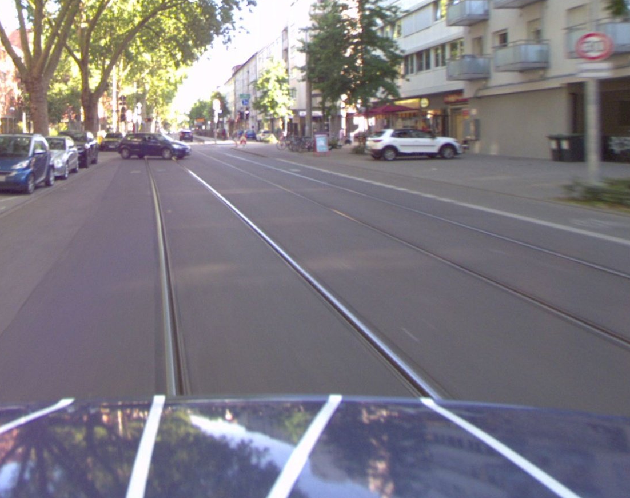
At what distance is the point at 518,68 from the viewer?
23214 millimetres

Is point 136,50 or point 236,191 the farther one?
point 136,50

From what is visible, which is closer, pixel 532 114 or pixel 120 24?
pixel 532 114

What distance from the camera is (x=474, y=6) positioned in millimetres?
26133

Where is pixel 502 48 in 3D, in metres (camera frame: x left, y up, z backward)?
(-7.77, 8.79, -24.55)

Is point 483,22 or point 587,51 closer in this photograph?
point 587,51

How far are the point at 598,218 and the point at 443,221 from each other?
3.14 metres

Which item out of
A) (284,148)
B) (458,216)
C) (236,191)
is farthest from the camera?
(284,148)

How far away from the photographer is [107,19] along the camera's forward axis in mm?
37739

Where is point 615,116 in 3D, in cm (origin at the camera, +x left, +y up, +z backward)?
(-1120, 550, -2406)

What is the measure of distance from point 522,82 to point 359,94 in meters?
7.65

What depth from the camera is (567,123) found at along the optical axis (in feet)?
77.0

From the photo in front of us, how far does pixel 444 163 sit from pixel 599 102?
19.7 ft

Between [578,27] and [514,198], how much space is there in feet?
32.3

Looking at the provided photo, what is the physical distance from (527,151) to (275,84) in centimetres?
3758

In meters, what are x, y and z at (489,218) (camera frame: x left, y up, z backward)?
(-2.93, 0.66, -10.85)

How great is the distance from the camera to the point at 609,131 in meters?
24.1

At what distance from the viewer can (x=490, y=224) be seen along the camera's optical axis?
10.3m

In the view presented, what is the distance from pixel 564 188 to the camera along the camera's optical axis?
1567cm

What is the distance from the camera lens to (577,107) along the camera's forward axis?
23374mm

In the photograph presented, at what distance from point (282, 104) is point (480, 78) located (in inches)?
1306

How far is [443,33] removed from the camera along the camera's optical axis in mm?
31054

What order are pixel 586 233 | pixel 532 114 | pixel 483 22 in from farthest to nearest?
1. pixel 483 22
2. pixel 532 114
3. pixel 586 233
